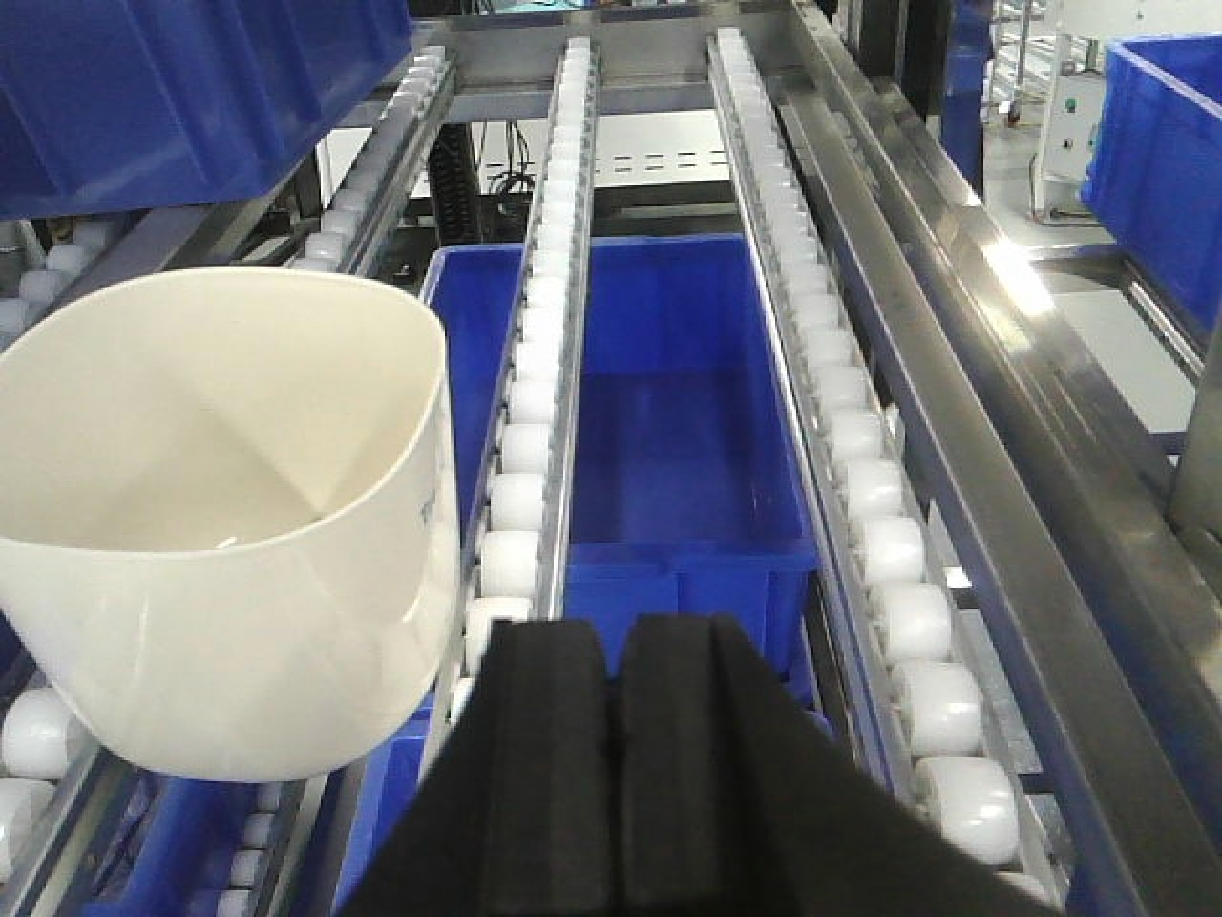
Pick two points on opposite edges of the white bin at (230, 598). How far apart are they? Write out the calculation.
Real size ≈ 16.7 cm
Edges: (230, 268), (230, 780)
Size in the image = 780 - 268 = 512 px
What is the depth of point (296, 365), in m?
0.351
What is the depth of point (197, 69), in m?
0.546
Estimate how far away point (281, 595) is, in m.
0.248
